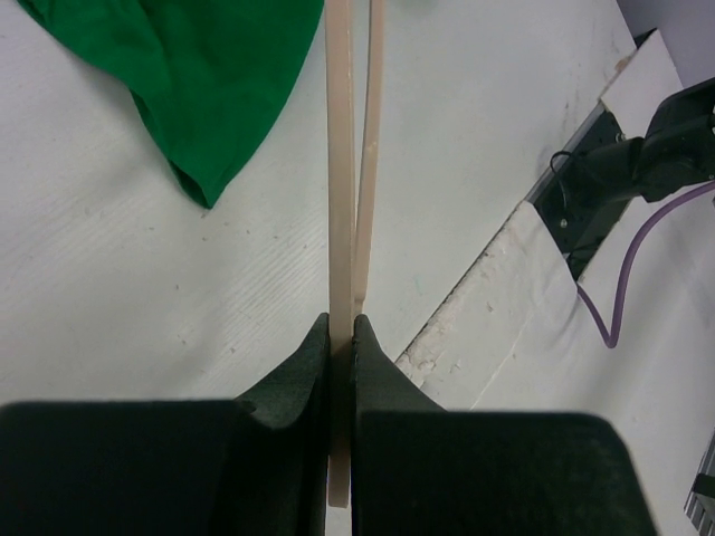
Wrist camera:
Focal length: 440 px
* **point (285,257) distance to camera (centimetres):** 32.2
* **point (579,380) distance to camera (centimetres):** 49.3
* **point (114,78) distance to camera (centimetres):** 26.9
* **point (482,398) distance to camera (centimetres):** 41.2
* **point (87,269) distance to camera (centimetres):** 25.7
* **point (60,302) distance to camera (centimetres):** 25.0
